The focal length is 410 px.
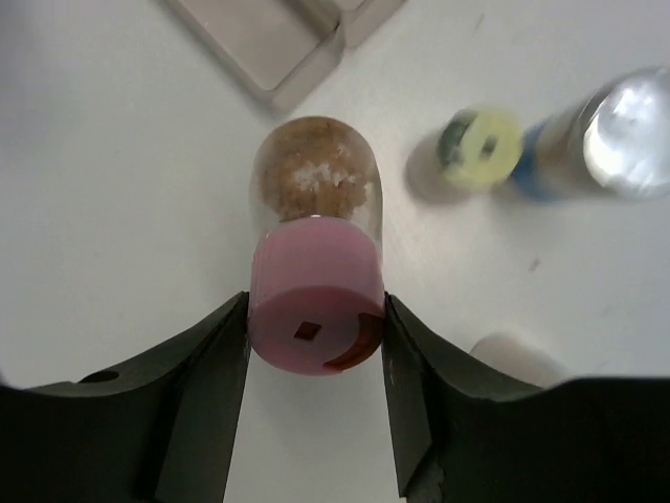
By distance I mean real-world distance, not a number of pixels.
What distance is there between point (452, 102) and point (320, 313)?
28.1 cm

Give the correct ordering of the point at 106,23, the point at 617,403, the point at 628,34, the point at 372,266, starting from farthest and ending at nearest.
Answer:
the point at 106,23
the point at 628,34
the point at 372,266
the point at 617,403

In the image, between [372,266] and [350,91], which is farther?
[350,91]

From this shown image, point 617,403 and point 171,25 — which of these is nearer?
point 617,403

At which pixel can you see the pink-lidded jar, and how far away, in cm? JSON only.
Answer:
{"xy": [313, 298], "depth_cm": 12.1}

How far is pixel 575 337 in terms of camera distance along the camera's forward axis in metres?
0.350

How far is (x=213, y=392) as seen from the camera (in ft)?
0.309

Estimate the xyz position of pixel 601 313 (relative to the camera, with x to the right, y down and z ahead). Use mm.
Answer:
(227, 48, 347)

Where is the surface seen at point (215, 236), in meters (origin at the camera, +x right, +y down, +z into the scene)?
(-0.106, -0.019, 0.363)

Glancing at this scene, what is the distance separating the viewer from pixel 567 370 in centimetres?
35.3

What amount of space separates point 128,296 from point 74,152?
138mm

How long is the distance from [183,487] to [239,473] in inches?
13.40

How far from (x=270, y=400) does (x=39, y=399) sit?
349 millimetres

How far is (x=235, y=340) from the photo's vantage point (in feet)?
0.379

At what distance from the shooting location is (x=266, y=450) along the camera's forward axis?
14.73 inches

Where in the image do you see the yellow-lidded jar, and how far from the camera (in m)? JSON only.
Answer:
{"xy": [479, 146], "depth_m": 0.239}

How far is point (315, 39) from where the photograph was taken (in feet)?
1.130

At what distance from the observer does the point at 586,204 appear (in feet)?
1.119

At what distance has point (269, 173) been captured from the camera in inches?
6.31
